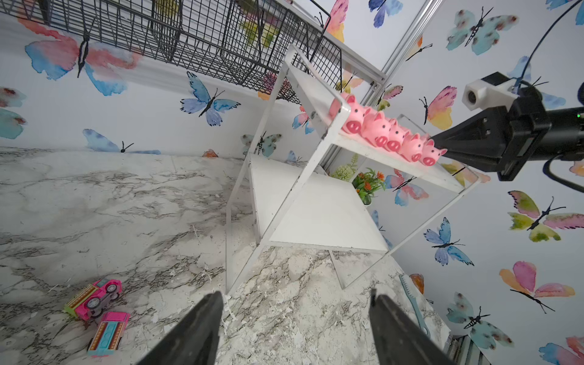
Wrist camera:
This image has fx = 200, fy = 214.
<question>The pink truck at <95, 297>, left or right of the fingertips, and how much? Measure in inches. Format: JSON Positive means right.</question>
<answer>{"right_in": -10.3}</answer>
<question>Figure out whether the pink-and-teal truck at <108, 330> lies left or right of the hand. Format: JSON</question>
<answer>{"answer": "left"}</answer>
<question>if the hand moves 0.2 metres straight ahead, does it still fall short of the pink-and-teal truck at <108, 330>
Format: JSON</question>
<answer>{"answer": false}</answer>
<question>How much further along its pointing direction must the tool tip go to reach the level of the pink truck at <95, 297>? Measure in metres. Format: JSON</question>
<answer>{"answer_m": 0.114}</answer>
